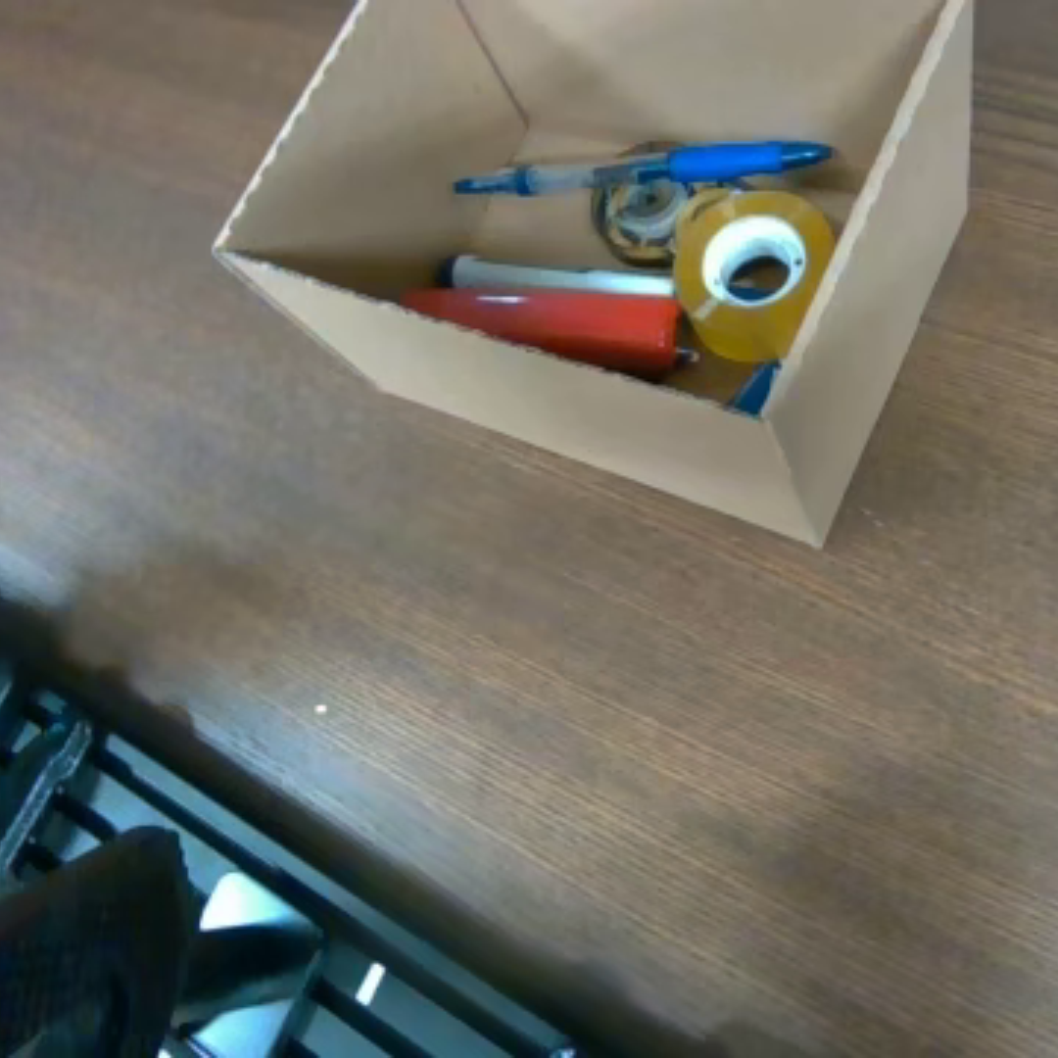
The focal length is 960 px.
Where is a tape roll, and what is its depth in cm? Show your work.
Position in the image: (753, 233)
Opposite edges: (748, 360), (757, 193)
Apparent span = sqrt((757 - 748)**2 + (360 - 193)**2) = 167 px
Actual span ~ 5.8 cm
Distance from the camera = focal length * actual span / apparent span = 960 * 5.8 / 167 = 33.3 cm
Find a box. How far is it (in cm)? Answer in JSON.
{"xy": [465, 86], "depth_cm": 35.8}
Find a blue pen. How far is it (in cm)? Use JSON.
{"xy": [706, 163], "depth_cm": 34.0}
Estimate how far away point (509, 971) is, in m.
0.30
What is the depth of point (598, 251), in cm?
37.2
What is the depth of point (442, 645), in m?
0.34
